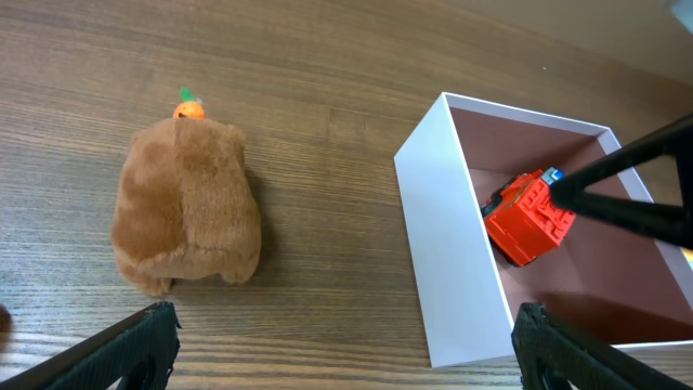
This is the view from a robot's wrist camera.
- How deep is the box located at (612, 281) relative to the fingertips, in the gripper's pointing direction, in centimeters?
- 17.3 centimeters or so.
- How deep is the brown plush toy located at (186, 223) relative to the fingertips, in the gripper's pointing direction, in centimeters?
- 8.2 centimeters or so.
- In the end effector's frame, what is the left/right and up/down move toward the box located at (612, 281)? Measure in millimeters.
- It's 236 millimeters right and 131 millimeters down in the gripper's frame.
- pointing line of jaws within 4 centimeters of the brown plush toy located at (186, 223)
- no
